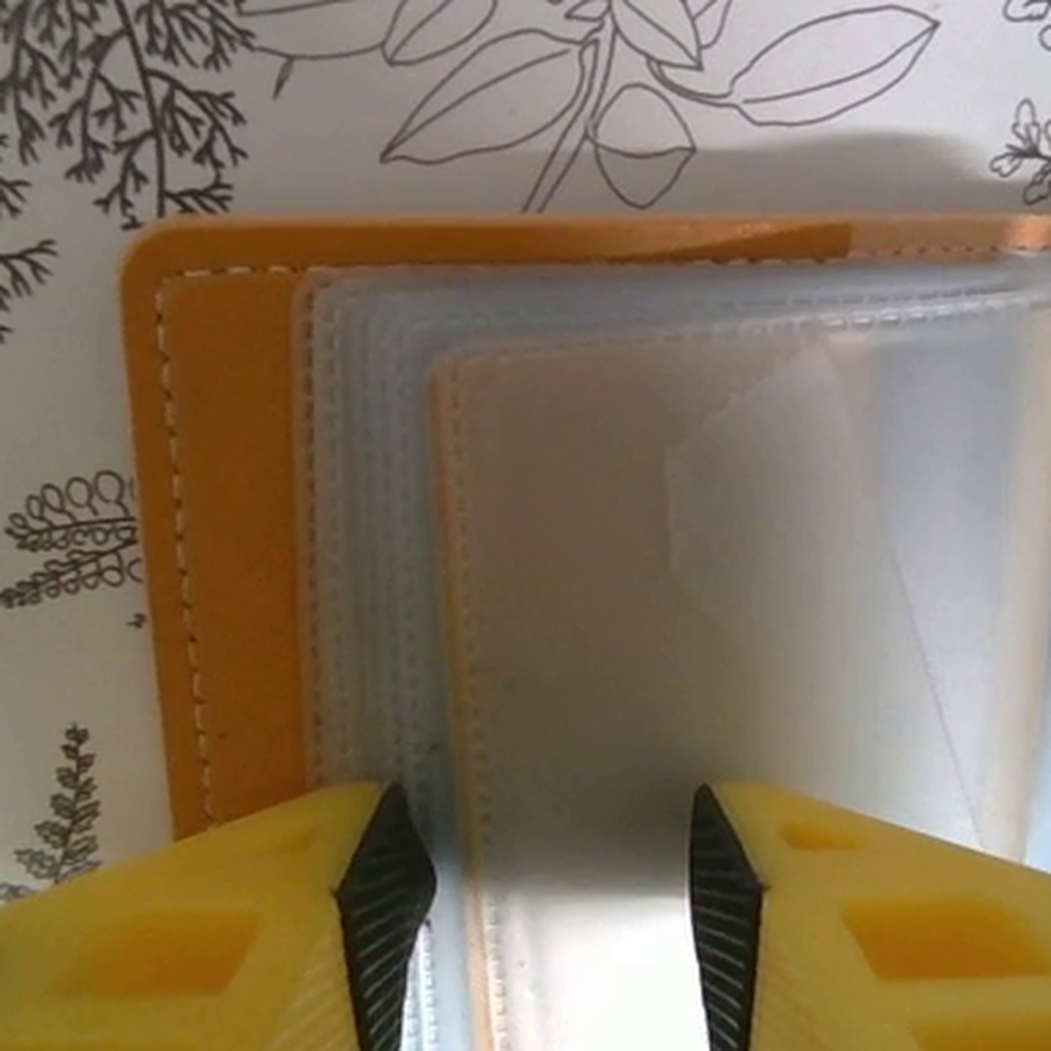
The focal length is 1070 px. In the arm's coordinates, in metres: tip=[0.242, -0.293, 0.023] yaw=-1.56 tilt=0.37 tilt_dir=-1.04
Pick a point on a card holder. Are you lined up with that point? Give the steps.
Card holder: at (798, 550)
Spot straight below the gripper: (549, 822)
Offset right in the picture: about 0.022 m
Offset up in the picture: about 0.023 m
Picture right, in the arm's axes = (cos(yaw), sin(yaw)) = (cos(-1.56), sin(-1.56)) = (0.011, -1.000)
Picture up, in the arm's axes = (-sin(yaw), cos(yaw)) = (1.000, 0.011)
Move = offset right * picture right + offset up * picture up = 0.022 * (0.011, -1.000) + 0.023 * (1.000, 0.011) = (0.023, -0.022) m
Goal = tip + move = (0.242, -0.293) + (0.023, -0.022) = (0.265, -0.315) m
Length of the move = sqrt(0.023^2 + (-0.022)^2) = 0.032 m
Lined up (within 0.02 m)? 0.032 >= 0.02, so no
